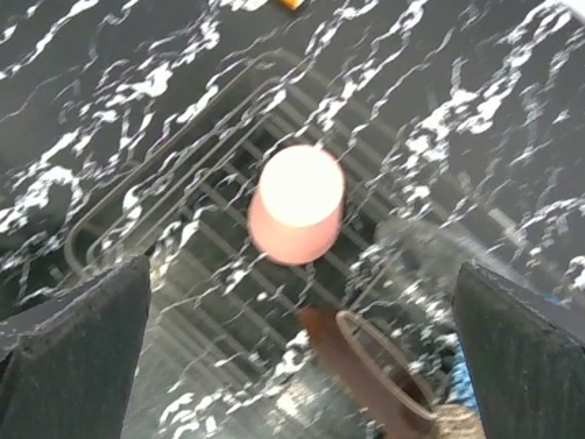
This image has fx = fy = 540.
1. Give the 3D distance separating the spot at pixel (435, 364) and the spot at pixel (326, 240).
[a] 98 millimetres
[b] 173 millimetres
b
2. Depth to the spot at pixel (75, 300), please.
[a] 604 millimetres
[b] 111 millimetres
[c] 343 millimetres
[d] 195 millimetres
b
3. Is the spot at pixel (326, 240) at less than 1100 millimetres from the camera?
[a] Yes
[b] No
a
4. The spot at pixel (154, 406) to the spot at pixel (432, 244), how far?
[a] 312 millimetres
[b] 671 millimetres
a
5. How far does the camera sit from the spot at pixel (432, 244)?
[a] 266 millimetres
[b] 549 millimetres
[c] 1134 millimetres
b
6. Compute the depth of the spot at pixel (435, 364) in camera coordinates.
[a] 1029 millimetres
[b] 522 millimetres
b
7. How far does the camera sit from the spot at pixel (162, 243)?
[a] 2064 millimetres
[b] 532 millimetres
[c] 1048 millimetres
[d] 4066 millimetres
b
